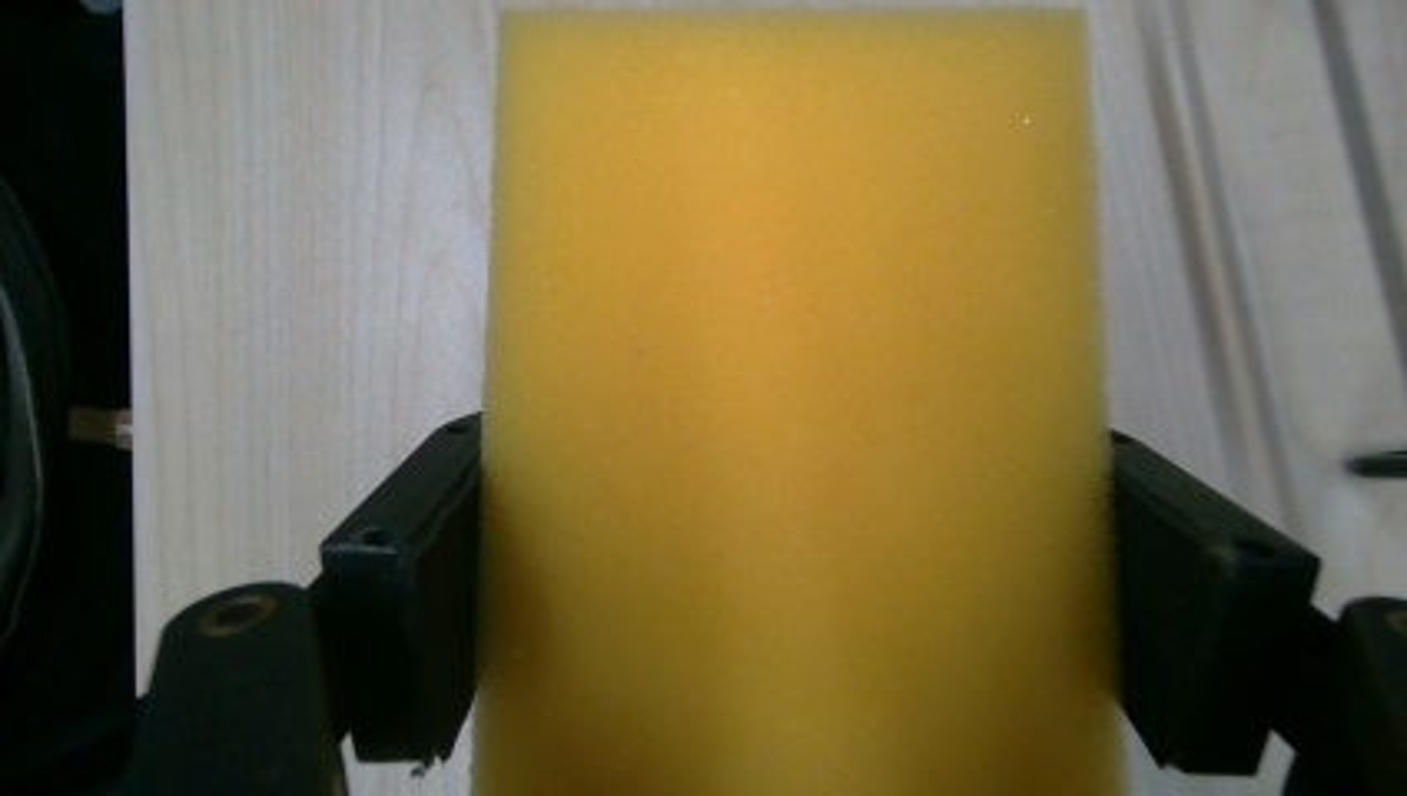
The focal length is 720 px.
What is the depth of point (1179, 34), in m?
0.148
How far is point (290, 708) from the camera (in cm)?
5.2
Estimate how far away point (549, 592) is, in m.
0.074
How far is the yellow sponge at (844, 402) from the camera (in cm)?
7.6
